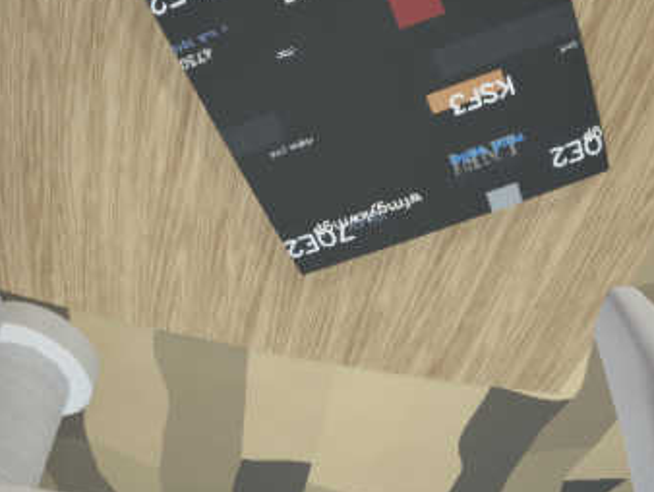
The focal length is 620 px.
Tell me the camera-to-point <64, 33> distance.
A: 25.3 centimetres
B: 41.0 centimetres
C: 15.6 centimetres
A
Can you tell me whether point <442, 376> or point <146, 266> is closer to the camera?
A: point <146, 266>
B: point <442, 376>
A
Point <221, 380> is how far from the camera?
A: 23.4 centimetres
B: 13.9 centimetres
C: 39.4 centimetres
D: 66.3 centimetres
C
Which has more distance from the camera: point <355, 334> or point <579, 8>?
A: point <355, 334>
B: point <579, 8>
A
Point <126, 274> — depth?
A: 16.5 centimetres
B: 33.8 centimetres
B
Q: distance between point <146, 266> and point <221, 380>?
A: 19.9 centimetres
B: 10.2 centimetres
B
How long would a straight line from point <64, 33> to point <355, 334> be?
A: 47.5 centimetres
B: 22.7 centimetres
B
